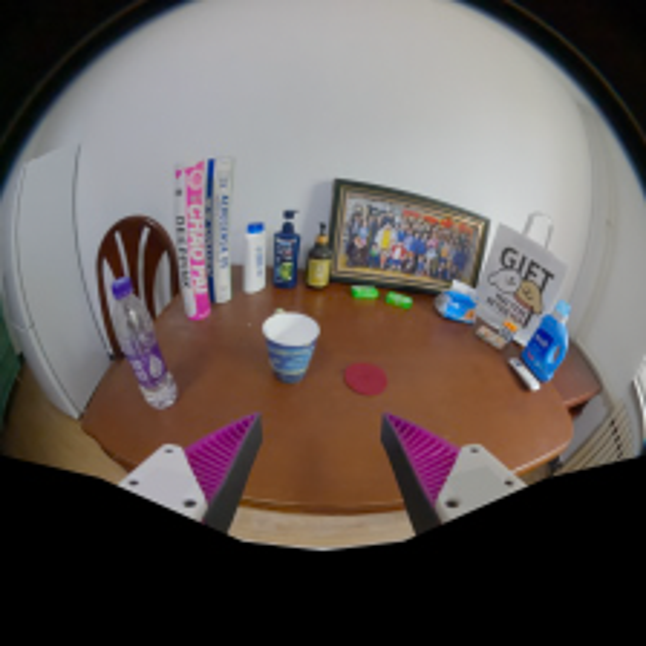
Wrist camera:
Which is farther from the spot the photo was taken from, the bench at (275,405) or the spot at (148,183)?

The spot at (148,183), it's more distant.

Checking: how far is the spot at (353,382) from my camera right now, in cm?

34.4cm or so.

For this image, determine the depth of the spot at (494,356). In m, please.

Close to 0.430m.

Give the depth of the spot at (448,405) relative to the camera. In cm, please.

Roughly 31.7cm.

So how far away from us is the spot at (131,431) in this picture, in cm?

Around 21.9cm.

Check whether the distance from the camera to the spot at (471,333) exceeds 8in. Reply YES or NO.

YES

